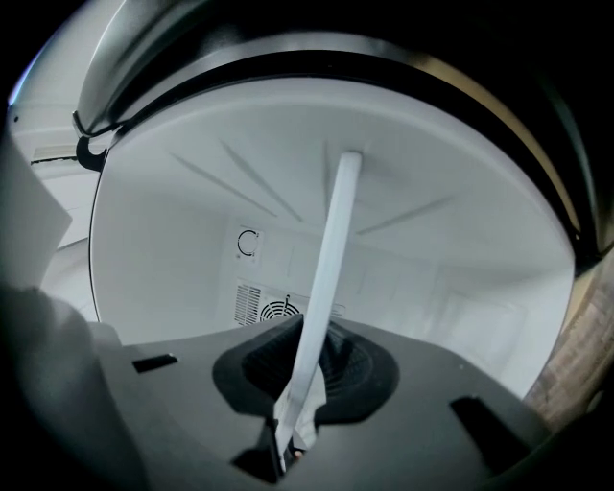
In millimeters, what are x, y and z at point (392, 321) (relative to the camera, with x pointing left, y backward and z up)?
(-150, -222, -137)

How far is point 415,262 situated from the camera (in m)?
0.218

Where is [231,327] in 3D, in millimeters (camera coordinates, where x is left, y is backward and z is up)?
(161, -256, -170)

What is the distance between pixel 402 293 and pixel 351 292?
9.3 centimetres

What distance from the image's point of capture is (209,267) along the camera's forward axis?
23.3 cm

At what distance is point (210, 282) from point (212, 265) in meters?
0.034

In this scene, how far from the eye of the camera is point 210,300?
241mm

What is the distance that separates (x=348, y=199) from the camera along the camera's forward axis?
0.064 meters

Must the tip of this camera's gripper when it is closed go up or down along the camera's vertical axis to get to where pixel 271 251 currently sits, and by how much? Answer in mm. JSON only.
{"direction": "up", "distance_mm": 43}

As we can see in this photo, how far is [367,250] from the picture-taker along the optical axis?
0.749 ft

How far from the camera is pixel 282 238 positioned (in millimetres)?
244

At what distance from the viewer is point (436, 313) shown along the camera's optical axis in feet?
0.683

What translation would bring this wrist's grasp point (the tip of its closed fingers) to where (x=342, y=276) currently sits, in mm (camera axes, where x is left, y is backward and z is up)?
(-63, -129, 1)

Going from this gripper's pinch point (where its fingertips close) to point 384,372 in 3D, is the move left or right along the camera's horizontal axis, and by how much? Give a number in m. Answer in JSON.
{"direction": "right", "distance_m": 0.035}

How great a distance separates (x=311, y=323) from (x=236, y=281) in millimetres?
237

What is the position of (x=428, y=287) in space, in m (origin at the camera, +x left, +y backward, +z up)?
(-0.217, -0.214, -0.075)

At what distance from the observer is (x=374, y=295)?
8.97 inches

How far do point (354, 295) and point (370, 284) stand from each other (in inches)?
1.33

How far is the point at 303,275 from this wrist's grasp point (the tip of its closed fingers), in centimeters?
13.3

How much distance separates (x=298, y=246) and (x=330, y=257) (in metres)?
0.179

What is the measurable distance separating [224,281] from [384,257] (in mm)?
299

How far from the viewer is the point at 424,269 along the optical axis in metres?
0.216
